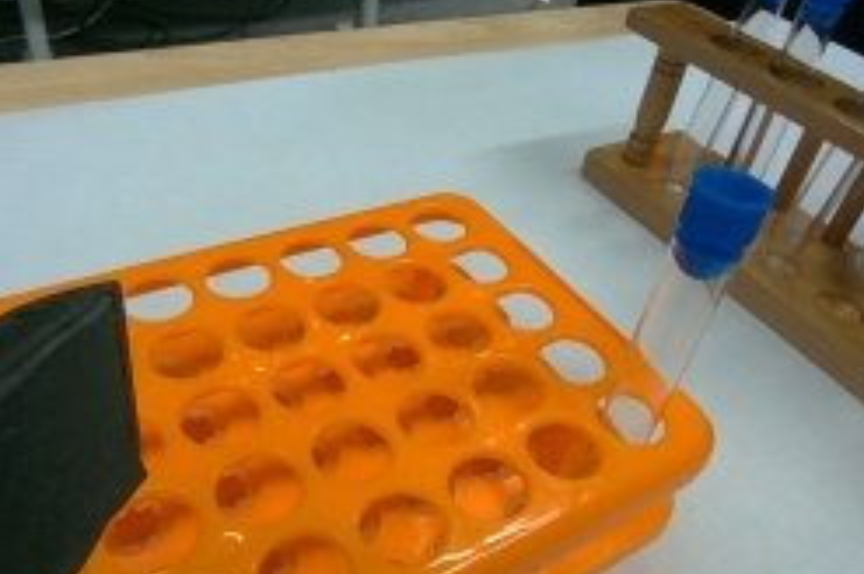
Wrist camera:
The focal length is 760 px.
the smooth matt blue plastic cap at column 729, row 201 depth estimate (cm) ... 14.6
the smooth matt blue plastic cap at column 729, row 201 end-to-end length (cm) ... 2.2
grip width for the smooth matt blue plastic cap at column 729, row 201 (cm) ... 1.5
